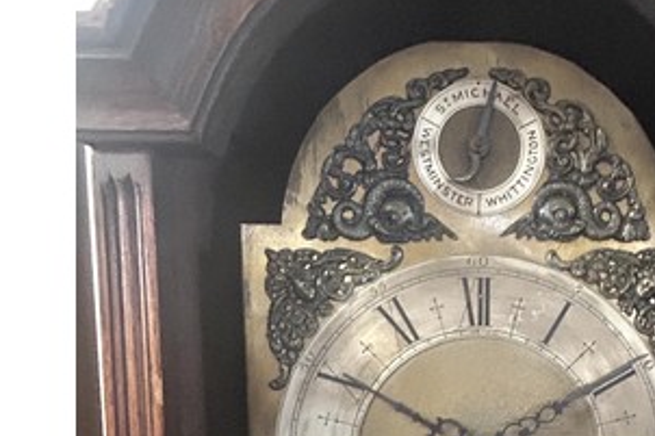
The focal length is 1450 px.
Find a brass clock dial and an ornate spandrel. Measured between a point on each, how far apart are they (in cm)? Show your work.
Brass clock dial: at (478, 382), depth ≈ 91.3 cm
Ornate spandrel: at (378, 174), depth ≈ 91.3 cm
Difference across the image ≈ 14.6 cm
Depth difference = 91.3 − 91.3 = 0.0 cm
Distance = √(difference across the image² + depth difference²) = √(14.6² + 0.0²) = 14.6 cm
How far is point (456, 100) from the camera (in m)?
0.913
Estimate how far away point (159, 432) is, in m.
0.833
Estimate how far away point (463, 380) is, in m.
0.913
